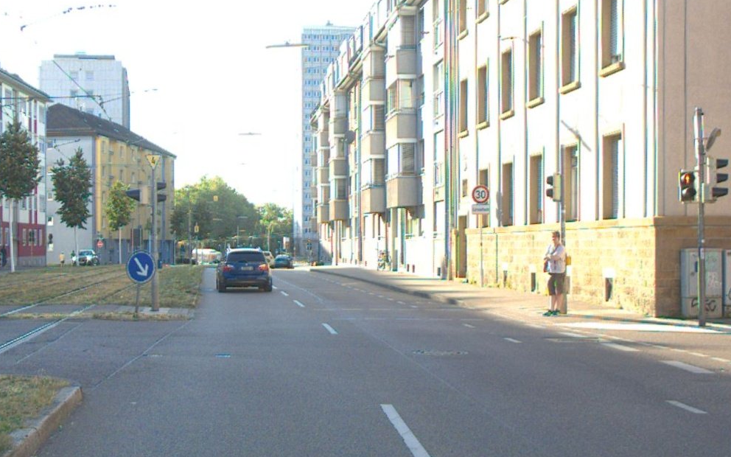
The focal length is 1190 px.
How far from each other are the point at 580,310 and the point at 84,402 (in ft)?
58.4

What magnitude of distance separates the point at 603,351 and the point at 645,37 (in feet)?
35.7

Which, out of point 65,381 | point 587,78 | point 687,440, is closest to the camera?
point 687,440

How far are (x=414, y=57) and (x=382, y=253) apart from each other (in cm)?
1176

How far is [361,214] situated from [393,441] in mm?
64761

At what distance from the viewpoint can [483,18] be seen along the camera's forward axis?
41.2m

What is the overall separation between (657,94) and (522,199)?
10540 millimetres

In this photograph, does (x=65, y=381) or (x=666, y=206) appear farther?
(x=666, y=206)

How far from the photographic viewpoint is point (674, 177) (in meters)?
26.0

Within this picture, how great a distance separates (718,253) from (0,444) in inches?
806

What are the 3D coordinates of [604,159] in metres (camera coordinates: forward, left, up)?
(29.39, -5.71, 1.58)

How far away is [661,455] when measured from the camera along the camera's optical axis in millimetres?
9134

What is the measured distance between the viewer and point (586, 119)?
3065cm

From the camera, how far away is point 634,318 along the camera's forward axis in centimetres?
2539

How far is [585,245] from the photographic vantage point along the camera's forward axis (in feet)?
100

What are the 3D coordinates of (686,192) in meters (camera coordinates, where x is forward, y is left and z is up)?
(23.98, -6.23, 0.65)

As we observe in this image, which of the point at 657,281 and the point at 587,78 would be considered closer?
the point at 657,281

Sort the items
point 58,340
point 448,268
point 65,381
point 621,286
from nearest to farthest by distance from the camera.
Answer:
point 65,381 < point 58,340 < point 621,286 < point 448,268

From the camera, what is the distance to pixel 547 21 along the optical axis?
111 feet

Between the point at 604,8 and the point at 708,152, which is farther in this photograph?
the point at 604,8

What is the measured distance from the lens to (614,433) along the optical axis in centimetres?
1023

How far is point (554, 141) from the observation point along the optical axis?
3316 centimetres

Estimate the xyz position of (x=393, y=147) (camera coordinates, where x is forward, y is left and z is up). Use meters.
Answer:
(56.20, -1.25, 3.59)
